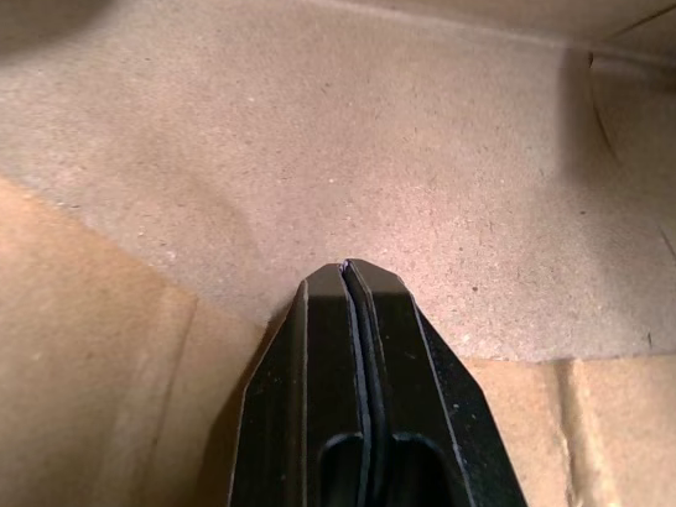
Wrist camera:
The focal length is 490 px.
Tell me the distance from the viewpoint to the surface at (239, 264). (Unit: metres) 0.096 m
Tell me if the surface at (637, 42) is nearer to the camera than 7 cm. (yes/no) no
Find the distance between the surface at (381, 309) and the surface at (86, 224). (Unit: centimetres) 5.7 cm
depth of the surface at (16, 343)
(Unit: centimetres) 7.6 cm
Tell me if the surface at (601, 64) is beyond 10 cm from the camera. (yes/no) yes
